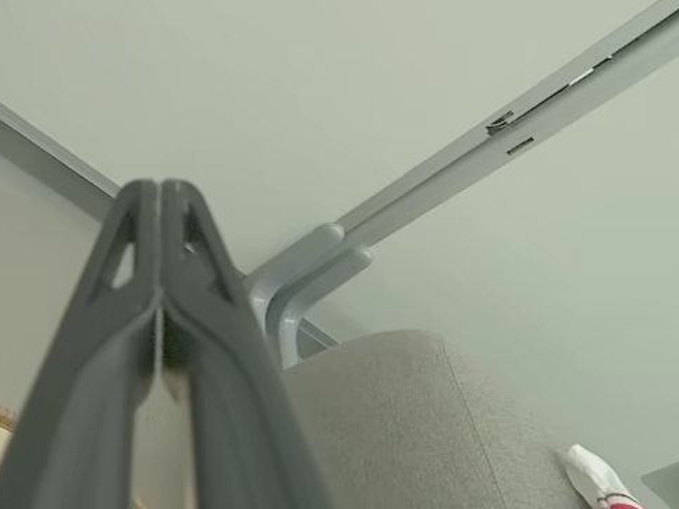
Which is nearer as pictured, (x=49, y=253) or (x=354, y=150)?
(x=49, y=253)

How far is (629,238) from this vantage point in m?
1.072

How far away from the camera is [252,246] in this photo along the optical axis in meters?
0.961

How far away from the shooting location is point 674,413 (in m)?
1.417

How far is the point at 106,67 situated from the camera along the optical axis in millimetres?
714

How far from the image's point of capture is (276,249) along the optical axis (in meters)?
0.974

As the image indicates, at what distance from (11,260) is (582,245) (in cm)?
77.0

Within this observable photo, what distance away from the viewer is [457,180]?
944 millimetres

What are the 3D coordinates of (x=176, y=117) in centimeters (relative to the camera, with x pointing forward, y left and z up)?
(78.2, 18.5, 16.0)

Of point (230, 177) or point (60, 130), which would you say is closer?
point (60, 130)

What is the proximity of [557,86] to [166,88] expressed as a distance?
1.489 feet

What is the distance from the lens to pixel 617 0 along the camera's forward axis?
805mm

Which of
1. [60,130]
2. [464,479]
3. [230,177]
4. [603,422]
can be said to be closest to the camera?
[464,479]

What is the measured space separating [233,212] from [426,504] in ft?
1.414

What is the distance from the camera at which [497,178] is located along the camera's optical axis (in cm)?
95.3

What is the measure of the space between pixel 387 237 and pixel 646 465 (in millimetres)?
817

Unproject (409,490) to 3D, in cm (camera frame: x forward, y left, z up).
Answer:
(63.7, -5.4, -19.6)

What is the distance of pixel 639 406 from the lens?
1384 mm

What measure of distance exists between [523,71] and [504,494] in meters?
0.462

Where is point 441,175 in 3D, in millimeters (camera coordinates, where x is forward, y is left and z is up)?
(937, -127, 102)

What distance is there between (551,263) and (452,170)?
0.242 m

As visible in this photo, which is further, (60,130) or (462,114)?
(462,114)

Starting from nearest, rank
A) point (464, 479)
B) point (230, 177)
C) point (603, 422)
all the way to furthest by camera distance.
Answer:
point (464, 479), point (230, 177), point (603, 422)
